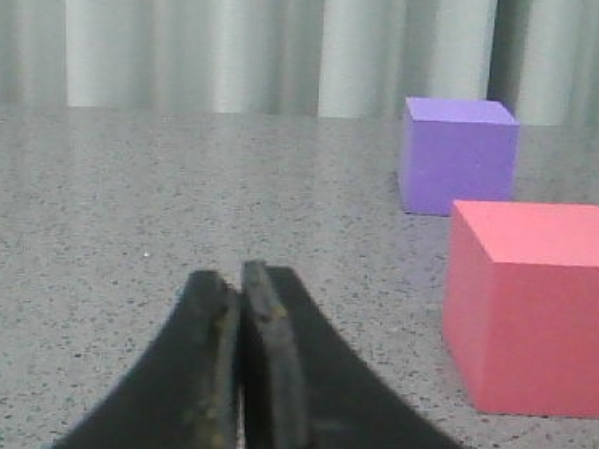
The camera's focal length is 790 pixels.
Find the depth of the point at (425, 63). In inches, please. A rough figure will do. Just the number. 28
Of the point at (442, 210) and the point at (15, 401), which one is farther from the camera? point at (442, 210)
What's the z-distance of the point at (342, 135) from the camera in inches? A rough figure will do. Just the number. 26
